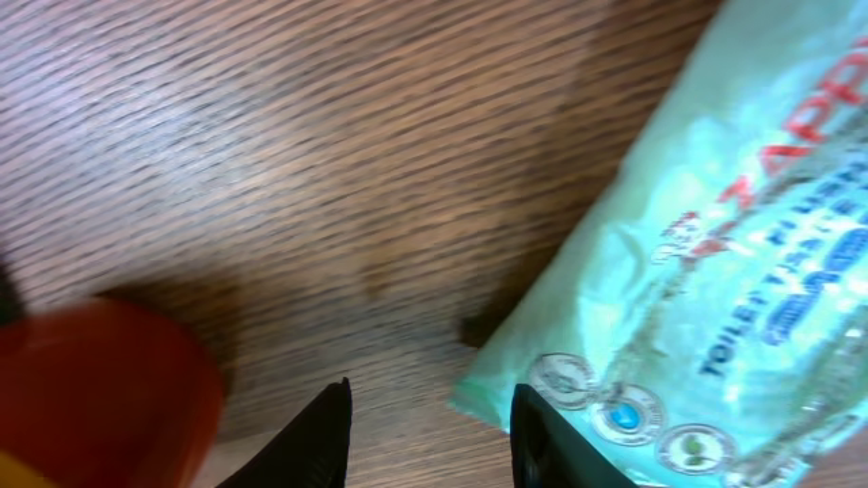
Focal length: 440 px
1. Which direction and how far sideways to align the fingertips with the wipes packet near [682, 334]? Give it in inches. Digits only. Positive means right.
1.8
